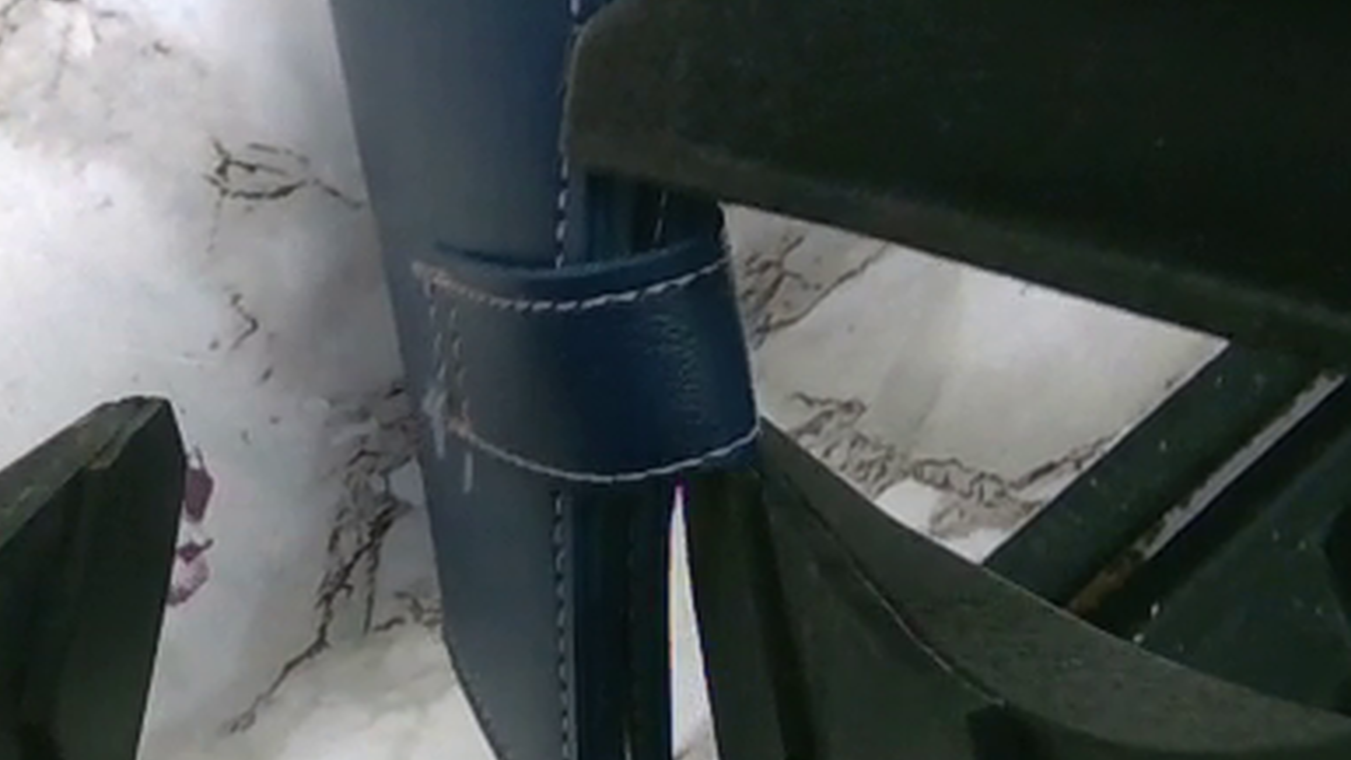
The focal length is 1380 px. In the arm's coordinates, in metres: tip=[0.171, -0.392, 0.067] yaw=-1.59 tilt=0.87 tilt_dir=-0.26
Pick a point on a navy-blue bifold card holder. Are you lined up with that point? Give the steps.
Navy-blue bifold card holder: pixel (575, 362)
Where the gripper would land, going straight down: (349, 383)
Gap right in the picture ≈ 0.008 m
Gap up in the picture ≈ 0.010 m
Picture right, in the arm's axes = (cos(yaw), sin(yaw)) = (cos(-1.59), sin(-1.59)) = (-0.019, -1.000)
Picture up, in the arm's axes = (-sin(yaw), cos(yaw)) = (1.000, -0.019)
Move = gap right · picture right + gap up · picture up = 0.008 · (-0.019, -1.000) + 0.010 · (1.000, -0.019) = (0.010, -0.008) m
Goal = tip + move = (0.171, -0.392) + (0.010, -0.008) = (0.181, -0.400) m
Length of the move = √(0.010² + (-0.008)²) = 0.013 m
Lined up (within 0.02 m)? 0.013 < 0.02, so yes
